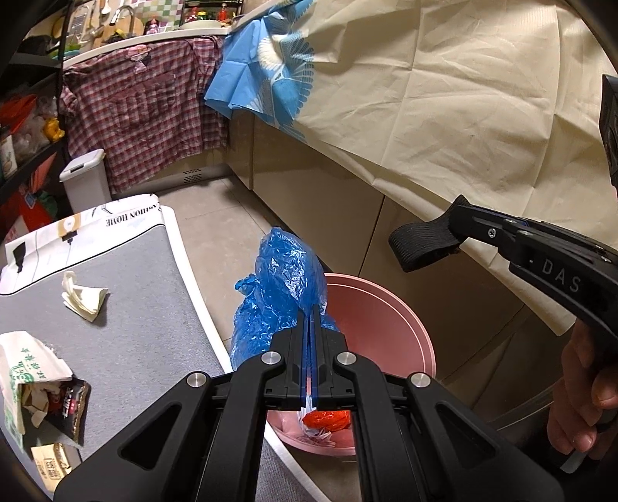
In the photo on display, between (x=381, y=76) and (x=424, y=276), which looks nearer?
(x=381, y=76)

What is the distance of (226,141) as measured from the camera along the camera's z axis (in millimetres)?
1002

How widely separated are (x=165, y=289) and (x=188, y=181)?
106.9 cm

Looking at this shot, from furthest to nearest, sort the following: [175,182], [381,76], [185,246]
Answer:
[175,182] → [185,246] → [381,76]

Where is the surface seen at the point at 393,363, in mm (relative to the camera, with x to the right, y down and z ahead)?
(129, 172, 321)

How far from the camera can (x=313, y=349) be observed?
8.7 cm

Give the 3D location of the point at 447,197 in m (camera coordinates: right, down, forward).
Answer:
(0.160, -0.063, 0.239)

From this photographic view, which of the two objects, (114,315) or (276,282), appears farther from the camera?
(114,315)

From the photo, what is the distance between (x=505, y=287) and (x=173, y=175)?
1.31 m

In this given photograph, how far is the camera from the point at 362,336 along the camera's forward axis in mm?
383

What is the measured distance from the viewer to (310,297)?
0.385 feet

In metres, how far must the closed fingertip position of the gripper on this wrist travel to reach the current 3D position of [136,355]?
0.19

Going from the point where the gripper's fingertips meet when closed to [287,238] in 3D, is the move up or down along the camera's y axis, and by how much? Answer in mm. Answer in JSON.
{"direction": "up", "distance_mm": 43}

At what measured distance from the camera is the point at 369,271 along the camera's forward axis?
0.49 metres

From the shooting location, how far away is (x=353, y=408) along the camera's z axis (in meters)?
0.06

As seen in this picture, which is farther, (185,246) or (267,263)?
(185,246)

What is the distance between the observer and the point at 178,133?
87.8cm

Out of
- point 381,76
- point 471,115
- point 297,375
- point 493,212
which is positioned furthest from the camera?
point 381,76

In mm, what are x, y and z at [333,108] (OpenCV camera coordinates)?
(40, -240, 347)

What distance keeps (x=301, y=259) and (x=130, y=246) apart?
1.000 feet

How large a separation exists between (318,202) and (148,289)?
0.44m

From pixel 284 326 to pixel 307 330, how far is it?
0.047 ft

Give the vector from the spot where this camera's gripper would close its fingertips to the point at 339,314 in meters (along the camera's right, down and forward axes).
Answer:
(0.050, 0.070, 0.253)

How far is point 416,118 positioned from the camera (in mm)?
245

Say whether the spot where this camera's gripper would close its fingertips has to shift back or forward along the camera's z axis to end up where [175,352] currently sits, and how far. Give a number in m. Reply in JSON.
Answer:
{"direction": "forward", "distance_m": 0.053}

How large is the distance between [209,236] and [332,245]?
0.50 meters

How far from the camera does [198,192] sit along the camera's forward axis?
3.531 ft
